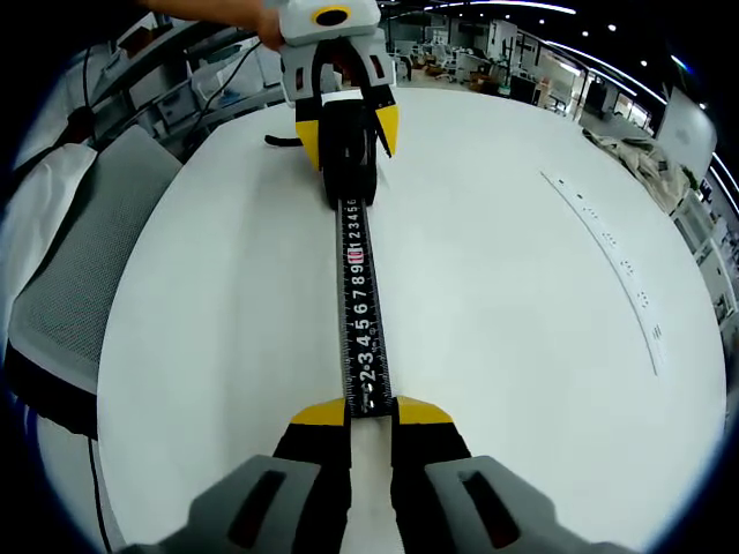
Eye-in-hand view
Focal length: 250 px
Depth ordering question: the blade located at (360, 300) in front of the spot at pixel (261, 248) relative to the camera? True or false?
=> true
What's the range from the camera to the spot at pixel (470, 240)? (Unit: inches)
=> 7.3 in
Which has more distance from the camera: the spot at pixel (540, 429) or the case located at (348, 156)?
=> the case located at (348, 156)
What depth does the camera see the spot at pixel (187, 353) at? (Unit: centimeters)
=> 14.0 cm
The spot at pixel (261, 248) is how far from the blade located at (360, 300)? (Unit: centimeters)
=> 10.5 cm
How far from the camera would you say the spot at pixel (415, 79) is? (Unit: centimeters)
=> 327.3 cm
